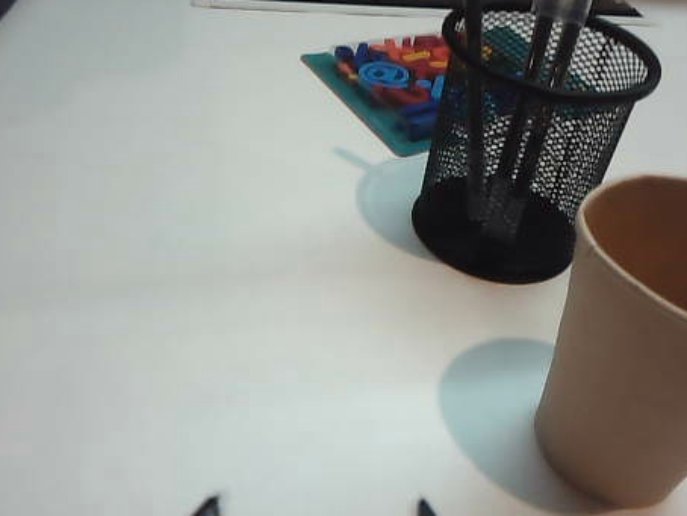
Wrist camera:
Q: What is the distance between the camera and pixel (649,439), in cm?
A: 20 cm
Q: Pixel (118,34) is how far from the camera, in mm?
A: 463 mm
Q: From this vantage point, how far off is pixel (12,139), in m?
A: 0.36 m
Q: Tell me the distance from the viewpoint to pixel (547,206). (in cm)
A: 29 cm
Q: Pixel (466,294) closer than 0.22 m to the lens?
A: nope
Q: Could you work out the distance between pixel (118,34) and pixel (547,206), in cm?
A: 32 cm
